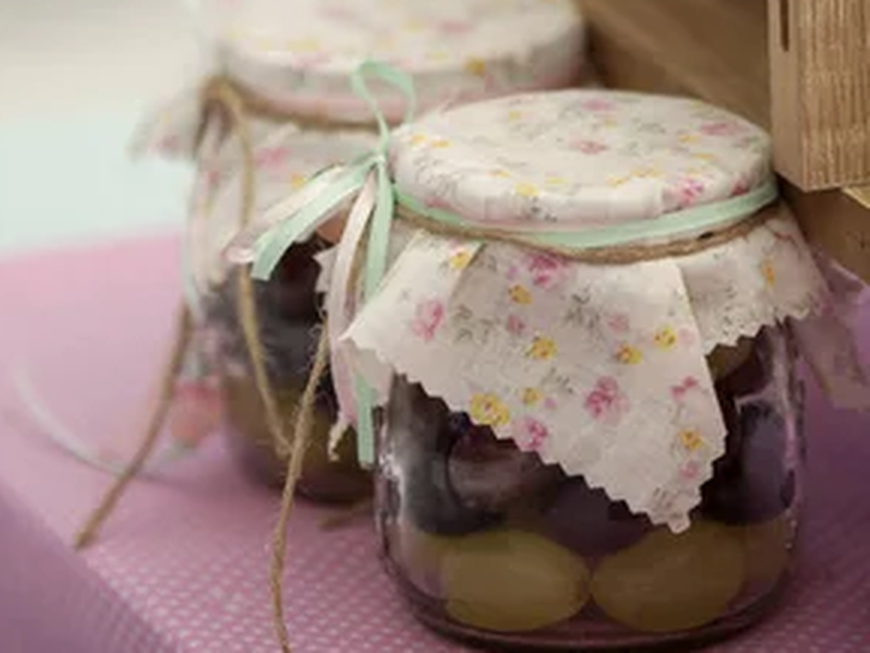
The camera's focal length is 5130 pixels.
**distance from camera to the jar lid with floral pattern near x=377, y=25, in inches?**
41.2 inches

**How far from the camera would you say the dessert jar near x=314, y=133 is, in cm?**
101.4 centimeters

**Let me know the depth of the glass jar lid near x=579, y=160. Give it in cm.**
95.2 centimeters

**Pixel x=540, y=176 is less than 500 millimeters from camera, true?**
No

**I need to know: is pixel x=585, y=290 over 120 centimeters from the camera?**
No

